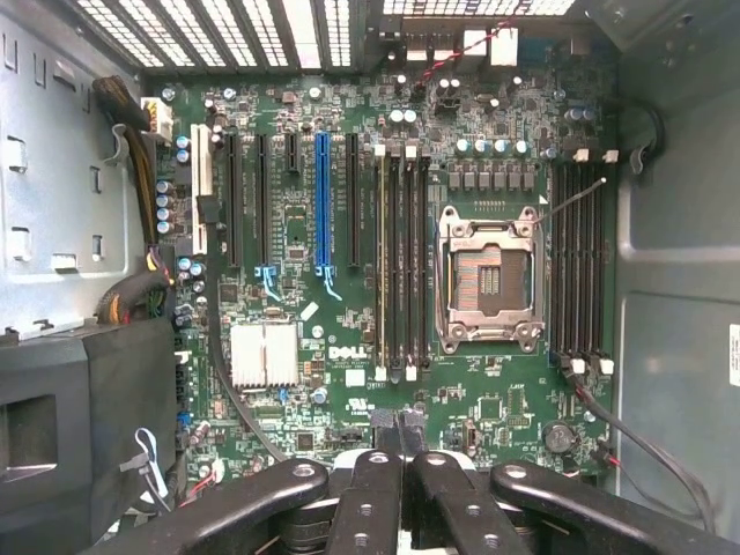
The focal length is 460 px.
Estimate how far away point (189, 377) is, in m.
0.322
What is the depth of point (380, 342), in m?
0.317
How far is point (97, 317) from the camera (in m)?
0.252
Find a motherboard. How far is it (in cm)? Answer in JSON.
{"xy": [399, 274], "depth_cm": 32.0}
